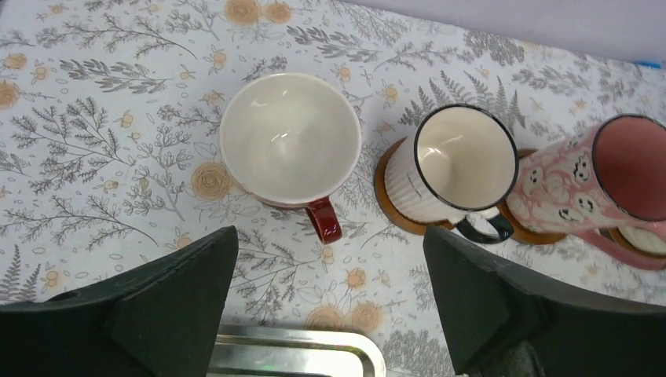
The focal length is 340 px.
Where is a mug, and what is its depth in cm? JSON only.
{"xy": [290, 127], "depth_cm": 33.1}
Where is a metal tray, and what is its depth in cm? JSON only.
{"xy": [255, 351], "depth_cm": 31.2}
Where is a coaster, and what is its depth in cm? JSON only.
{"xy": [412, 227], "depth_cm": 34.7}
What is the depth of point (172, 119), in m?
0.348
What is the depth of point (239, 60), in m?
0.371
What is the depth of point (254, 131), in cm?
30.3
